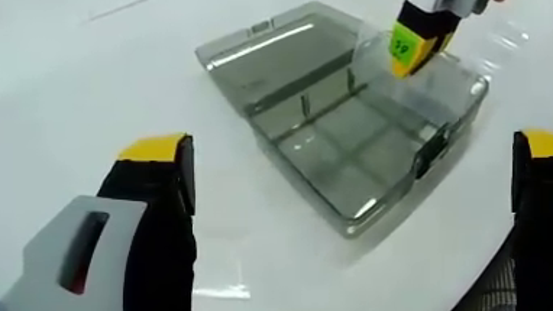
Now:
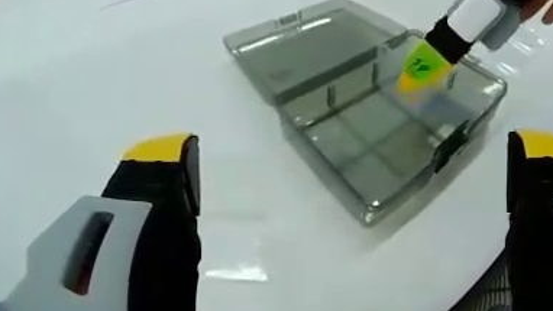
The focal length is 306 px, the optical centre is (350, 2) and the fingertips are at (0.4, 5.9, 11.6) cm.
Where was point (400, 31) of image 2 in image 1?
[373, 33]
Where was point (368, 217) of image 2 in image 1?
[350, 229]
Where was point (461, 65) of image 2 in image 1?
[440, 64]
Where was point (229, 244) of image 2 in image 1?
[210, 263]
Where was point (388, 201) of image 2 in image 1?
[370, 212]
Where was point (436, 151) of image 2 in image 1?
[416, 156]
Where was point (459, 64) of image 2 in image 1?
[438, 61]
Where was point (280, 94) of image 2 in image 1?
[252, 106]
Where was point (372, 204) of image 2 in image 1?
[353, 216]
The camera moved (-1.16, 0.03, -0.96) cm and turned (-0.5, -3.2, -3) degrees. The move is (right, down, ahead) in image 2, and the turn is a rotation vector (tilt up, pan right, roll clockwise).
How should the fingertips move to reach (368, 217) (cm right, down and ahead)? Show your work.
Match in image 1: (350, 229)
Lens distortion: too large to triangulate
Depth by eye ~ 16.2 cm
Right of the camera ~ 1.1 cm
Down from the camera ~ 13.9 cm
Offset = (right, down, depth) - fingertips = (1.1, 13.9, 16.2) - (0.4, 5.9, 11.6) = (0.7, 8.0, 4.6) cm
Is that point where the fingertips would close? no
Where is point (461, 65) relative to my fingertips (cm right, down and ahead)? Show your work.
Match in image 1: (440, 64)
Lens distortion: small
Corrected for the turn = (440, 64) rotated by (0.5, 3.2, 3) degrees = (455, 67)
Shift in x = 455 - 461 = -6 px, too small to triangulate
Depth by eye ~ 26.8 cm
Right of the camera ~ 10.3 cm
Down from the camera ~ 5.9 cm
Offset = (right, down, depth) - fingertips = (10.3, 5.9, 26.8) - (0.4, 5.9, 11.6) = (9.9, 0.0, 15.2) cm
Is that point where the fingertips would close? no
